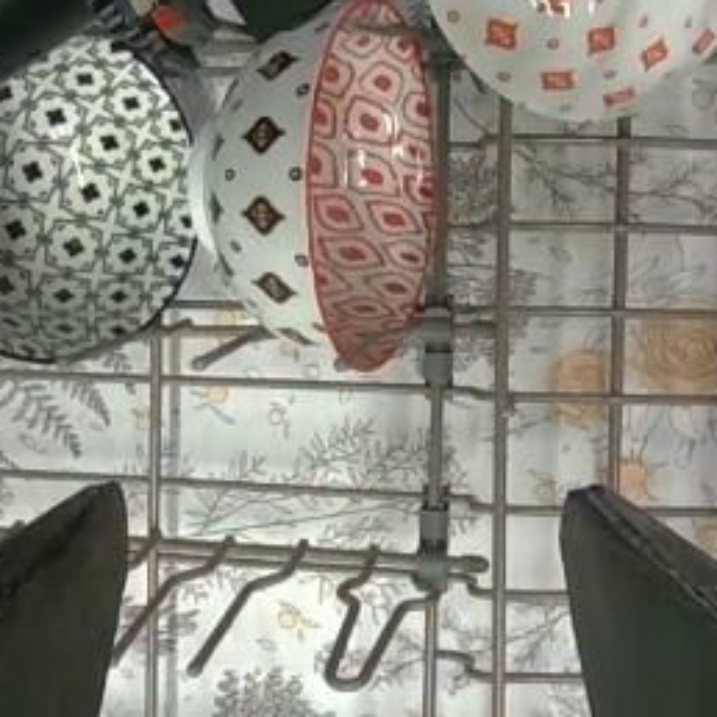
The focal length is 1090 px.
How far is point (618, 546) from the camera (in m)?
0.118
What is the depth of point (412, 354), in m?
0.430
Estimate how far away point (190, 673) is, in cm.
45.4
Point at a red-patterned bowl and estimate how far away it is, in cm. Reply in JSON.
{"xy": [315, 165], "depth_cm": 31.3}
